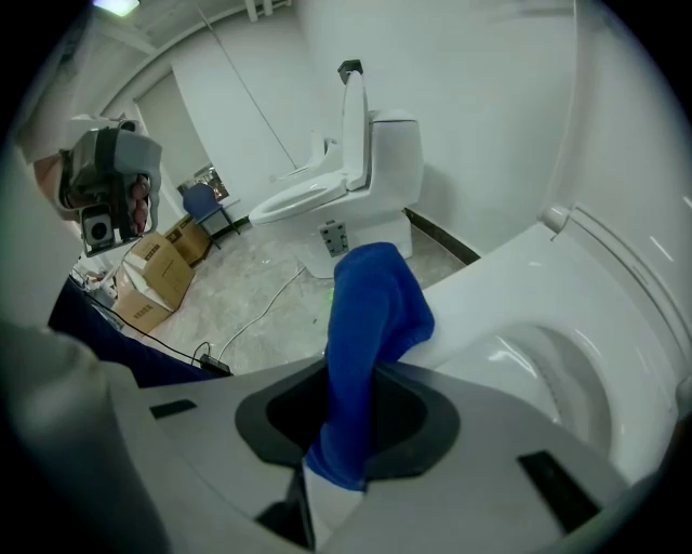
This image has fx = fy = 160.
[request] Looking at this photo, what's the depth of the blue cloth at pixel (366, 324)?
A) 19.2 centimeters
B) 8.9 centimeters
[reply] B) 8.9 centimeters
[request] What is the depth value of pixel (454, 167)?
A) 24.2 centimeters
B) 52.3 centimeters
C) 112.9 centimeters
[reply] B) 52.3 centimeters
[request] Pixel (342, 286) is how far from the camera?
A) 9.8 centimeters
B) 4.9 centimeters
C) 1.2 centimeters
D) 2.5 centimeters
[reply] A) 9.8 centimeters
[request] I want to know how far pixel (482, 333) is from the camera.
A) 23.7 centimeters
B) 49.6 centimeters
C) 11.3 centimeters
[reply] C) 11.3 centimeters
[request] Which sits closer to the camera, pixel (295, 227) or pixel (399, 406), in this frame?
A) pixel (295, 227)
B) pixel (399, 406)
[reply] B) pixel (399, 406)
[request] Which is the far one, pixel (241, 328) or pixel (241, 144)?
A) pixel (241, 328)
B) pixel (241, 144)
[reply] B) pixel (241, 144)
